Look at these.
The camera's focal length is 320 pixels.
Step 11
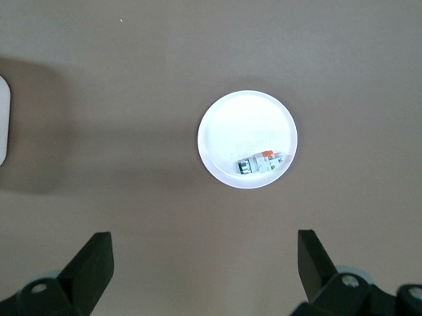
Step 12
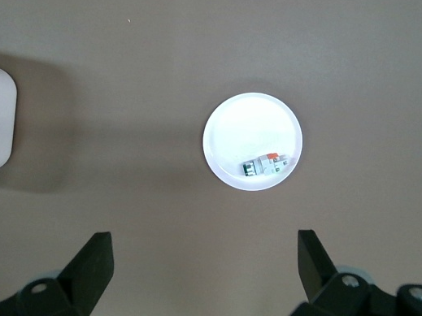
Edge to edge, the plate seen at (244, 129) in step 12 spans 186 millimeters.
